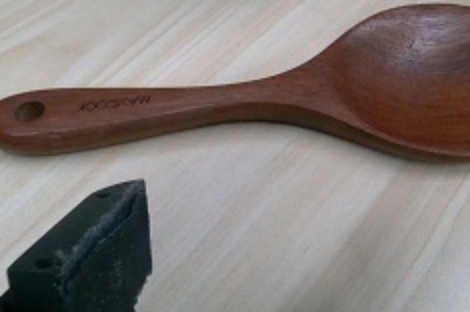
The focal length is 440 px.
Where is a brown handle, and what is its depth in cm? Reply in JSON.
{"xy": [47, 123], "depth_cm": 14.9}
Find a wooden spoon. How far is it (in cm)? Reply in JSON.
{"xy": [427, 87], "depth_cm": 17.7}
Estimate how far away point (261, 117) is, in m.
0.165
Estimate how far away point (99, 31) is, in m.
0.185
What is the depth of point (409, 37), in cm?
18.1
